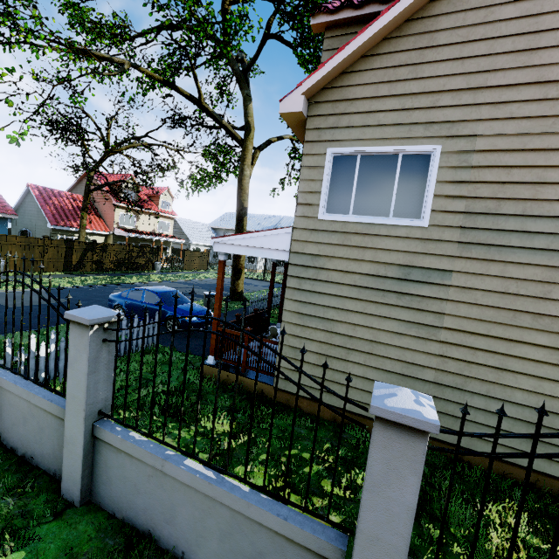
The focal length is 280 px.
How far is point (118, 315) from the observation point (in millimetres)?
3172

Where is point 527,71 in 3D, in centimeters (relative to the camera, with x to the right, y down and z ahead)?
(383, -323, 433)

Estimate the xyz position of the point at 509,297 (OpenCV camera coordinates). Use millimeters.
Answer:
(3731, 290, 4531)

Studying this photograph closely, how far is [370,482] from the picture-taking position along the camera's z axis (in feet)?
6.64

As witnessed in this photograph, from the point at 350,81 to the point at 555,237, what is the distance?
172 inches

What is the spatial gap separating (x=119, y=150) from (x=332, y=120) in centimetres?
2417

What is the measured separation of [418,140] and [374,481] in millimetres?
5202

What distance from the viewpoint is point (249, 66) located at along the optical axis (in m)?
16.4

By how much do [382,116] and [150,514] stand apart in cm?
680

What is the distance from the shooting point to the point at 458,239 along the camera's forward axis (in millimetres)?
4758

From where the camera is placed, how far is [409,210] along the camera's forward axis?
5.08 meters

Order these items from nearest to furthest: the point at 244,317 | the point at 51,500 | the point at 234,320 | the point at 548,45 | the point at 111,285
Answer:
the point at 244,317
the point at 51,500
the point at 548,45
the point at 234,320
the point at 111,285

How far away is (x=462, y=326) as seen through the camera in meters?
4.79

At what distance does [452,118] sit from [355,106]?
1686 mm

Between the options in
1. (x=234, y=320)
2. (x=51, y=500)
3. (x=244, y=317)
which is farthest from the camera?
(x=234, y=320)

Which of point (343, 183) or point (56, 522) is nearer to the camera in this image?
point (56, 522)

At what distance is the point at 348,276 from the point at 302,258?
1020mm

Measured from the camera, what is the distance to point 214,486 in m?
2.69

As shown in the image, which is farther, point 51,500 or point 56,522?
point 51,500

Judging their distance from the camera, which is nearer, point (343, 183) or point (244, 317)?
point (244, 317)

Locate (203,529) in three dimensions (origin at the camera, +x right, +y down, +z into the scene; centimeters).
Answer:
(-76, 250, 279)

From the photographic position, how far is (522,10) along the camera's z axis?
431 centimetres

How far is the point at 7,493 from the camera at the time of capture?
11.3ft
